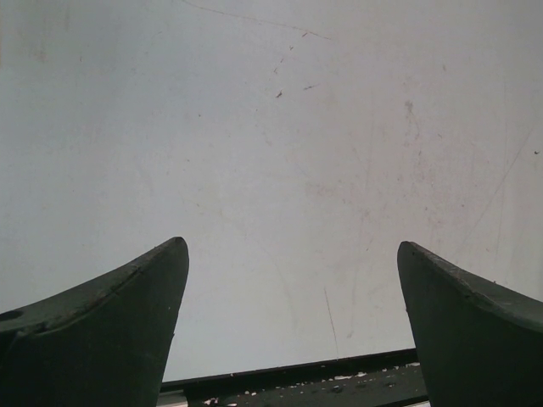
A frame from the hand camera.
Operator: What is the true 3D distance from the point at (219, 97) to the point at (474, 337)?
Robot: Approximately 26 cm.
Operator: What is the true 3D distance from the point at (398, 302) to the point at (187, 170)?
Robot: Approximately 26 cm.
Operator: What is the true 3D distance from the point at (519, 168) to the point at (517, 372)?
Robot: Approximately 49 cm.
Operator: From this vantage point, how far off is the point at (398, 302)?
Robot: Depth: 39 cm.
